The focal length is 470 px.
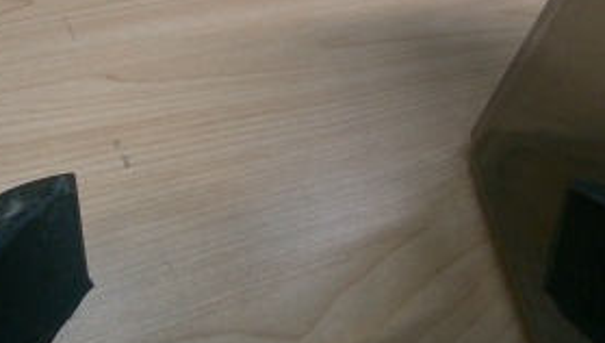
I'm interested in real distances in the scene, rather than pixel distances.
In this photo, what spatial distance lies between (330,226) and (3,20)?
0.145 m

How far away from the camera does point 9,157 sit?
138 millimetres

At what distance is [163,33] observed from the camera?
18.8cm

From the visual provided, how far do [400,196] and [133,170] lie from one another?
0.090 metres

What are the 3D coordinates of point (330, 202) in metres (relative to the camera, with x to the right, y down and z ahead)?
(0.009, 0.010, 0.157)

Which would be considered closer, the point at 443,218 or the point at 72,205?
the point at 72,205

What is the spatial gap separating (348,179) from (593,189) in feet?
0.289

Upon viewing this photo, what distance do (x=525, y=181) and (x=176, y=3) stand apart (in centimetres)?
15.5

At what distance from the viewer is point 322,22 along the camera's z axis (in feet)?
0.714

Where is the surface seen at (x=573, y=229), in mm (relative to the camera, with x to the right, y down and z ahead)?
(47, 10, 85)

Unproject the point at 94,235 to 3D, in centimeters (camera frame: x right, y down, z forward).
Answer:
(-5.9, 1.8, 13.0)

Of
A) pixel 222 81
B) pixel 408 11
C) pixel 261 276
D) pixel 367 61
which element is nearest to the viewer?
pixel 261 276

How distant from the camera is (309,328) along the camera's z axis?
0.423ft

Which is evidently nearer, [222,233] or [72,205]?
[72,205]

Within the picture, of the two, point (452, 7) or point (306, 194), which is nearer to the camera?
point (306, 194)

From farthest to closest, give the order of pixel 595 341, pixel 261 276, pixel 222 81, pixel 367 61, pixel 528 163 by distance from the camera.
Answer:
pixel 367 61, pixel 222 81, pixel 528 163, pixel 261 276, pixel 595 341

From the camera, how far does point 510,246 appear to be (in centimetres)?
15.9

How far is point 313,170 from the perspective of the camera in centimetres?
16.3

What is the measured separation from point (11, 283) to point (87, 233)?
67 millimetres

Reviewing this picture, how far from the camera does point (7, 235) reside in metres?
0.065

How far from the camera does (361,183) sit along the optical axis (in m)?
0.165

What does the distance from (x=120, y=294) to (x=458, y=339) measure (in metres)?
0.096

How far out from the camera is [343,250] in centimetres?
14.7
